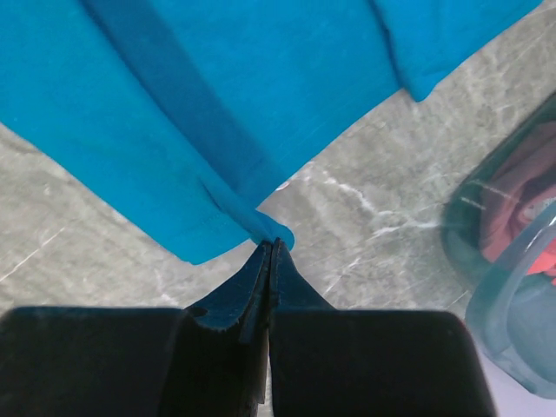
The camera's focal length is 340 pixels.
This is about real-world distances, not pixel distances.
range the point at 50,196 to the point at 194,245: 7.9 centimetres
which farther the point at 274,256 vs the point at 372,157: the point at 372,157
depth at the point at 33,118: 15.4 centimetres
measured depth of the point at 50,196: 17.5 centimetres
the point at 274,256 to the point at 315,119 straight line: 10.3 centimetres
viewer distance to the point at 314,101: 19.0 centimetres
the point at 315,119 distance from viewpoint: 19.6 centimetres
the point at 194,245 depth from viewpoint: 20.7 centimetres
